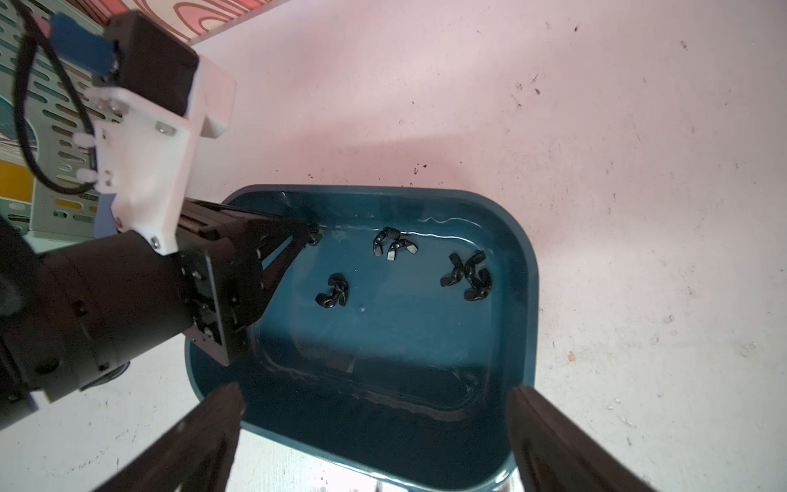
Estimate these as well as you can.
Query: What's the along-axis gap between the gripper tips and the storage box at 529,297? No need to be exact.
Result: 7 centimetres
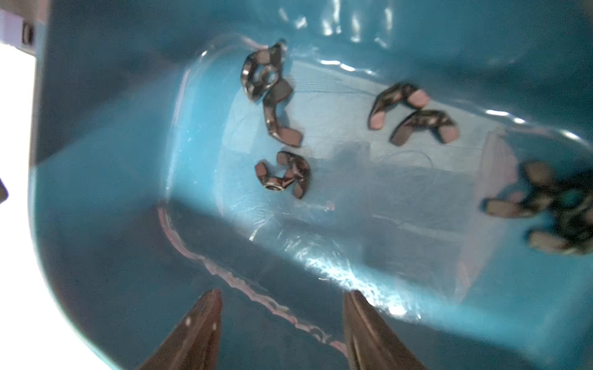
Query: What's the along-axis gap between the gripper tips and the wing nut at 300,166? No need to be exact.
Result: 5 centimetres
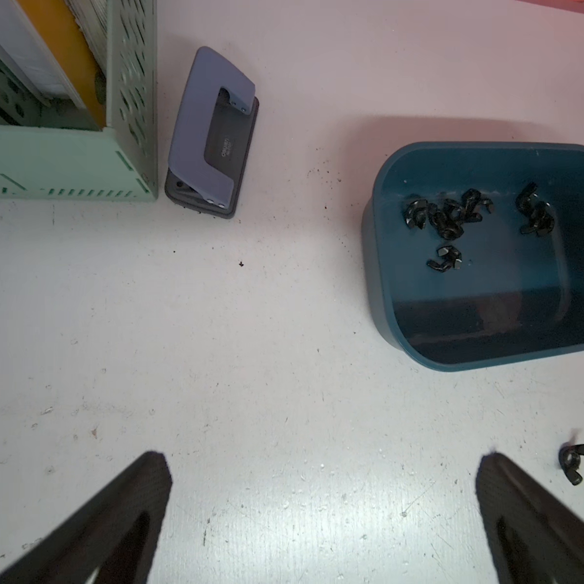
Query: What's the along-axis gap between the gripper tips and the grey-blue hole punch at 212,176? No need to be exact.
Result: 19 centimetres
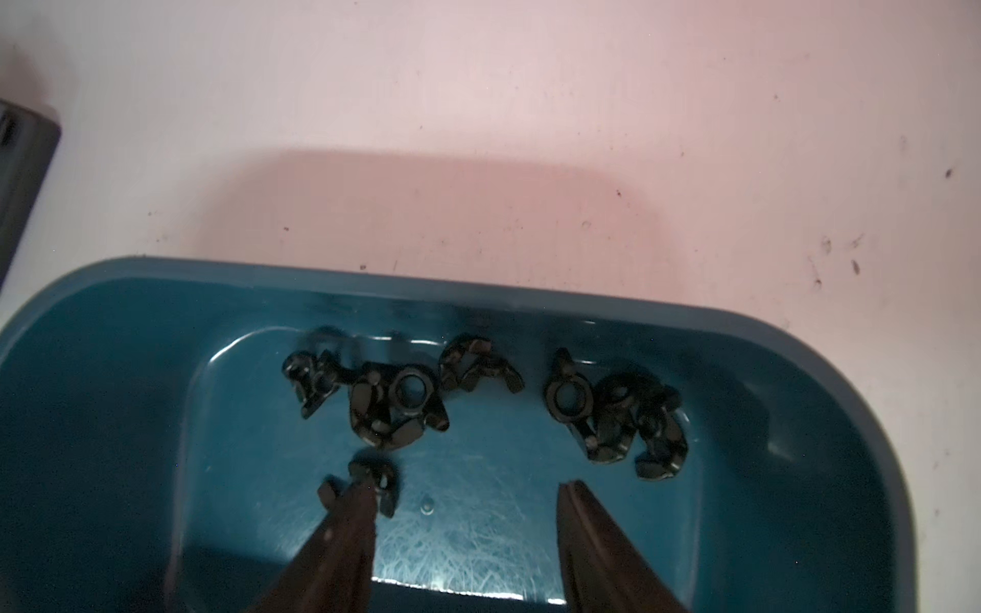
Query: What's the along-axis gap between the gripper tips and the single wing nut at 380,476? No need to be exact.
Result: 4 centimetres
